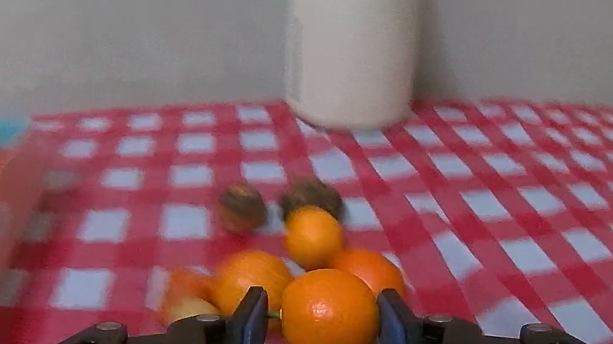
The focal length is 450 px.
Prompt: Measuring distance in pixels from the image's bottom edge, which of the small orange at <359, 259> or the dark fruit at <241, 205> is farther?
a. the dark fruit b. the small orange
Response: a.

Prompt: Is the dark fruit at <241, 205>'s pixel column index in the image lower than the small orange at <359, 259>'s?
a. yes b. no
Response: a.

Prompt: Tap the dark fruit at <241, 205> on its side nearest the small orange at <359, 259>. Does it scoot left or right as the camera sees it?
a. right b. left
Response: b.

